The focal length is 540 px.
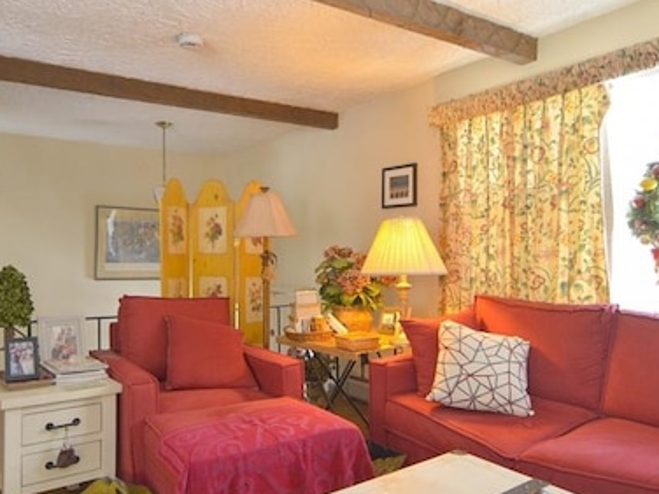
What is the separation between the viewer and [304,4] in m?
2.57

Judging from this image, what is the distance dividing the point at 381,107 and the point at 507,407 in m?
2.49

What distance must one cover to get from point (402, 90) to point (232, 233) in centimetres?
168

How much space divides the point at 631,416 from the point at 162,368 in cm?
215

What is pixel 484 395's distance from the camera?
2332mm

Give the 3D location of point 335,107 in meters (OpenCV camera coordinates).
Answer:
(0.03, -1.12, 4.35)

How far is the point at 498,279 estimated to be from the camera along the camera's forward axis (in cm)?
320

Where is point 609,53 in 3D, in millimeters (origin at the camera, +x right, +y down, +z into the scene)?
(1349, -942, 2738)

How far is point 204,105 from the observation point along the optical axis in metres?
3.85

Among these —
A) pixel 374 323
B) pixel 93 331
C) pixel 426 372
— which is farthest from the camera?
pixel 93 331

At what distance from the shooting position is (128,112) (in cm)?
426

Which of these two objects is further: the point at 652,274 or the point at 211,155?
the point at 211,155

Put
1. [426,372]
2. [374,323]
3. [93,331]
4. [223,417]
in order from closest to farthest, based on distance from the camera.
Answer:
[223,417]
[426,372]
[374,323]
[93,331]

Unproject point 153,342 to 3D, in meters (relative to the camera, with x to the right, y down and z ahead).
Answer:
(-0.93, 0.50, 2.74)

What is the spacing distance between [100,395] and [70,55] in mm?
2037

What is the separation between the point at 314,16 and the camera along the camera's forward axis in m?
2.70

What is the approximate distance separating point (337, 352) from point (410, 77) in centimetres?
192

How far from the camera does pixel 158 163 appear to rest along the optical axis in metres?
5.79

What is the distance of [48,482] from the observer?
2036mm

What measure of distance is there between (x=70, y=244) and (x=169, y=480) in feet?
13.0

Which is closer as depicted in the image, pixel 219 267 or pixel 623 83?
pixel 623 83

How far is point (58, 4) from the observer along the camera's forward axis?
7.95 ft
